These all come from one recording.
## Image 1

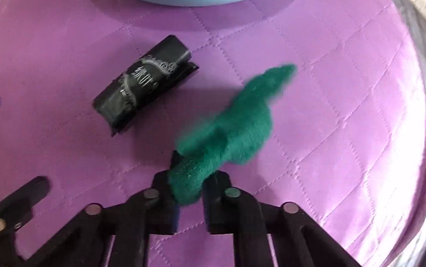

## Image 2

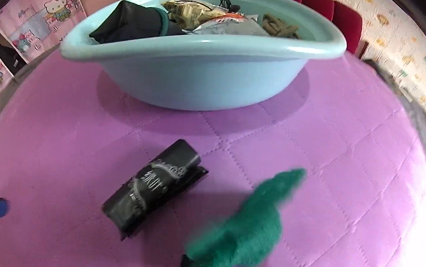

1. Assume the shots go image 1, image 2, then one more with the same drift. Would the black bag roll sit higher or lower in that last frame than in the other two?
lower
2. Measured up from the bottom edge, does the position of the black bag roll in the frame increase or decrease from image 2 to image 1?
increase
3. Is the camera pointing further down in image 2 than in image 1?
no
